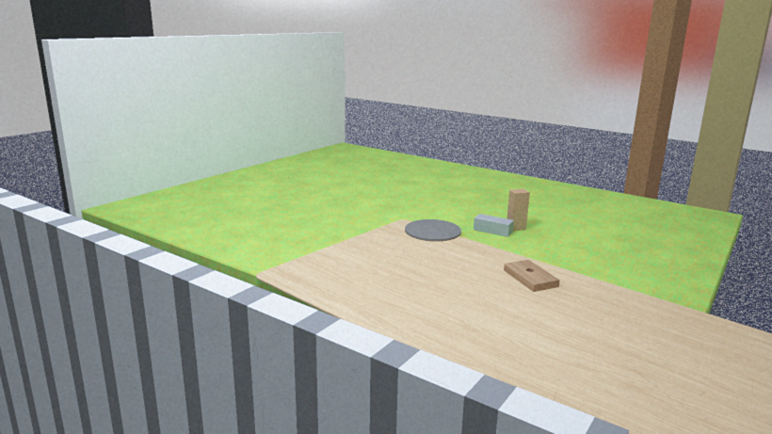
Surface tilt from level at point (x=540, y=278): 1°
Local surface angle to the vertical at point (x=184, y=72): 0°
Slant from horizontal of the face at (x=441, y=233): 0°
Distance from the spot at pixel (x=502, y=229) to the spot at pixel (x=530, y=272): 17.2 cm
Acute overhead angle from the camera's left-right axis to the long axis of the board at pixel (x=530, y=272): 68°
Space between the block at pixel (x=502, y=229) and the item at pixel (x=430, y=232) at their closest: 2.4 cm
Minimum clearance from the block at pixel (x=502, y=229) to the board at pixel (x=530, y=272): 12.1 cm
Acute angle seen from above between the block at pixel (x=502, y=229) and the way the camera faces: 60°
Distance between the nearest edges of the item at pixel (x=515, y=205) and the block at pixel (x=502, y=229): 0.5 cm
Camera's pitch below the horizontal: 20°
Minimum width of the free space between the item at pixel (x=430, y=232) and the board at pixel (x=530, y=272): 13.2 cm
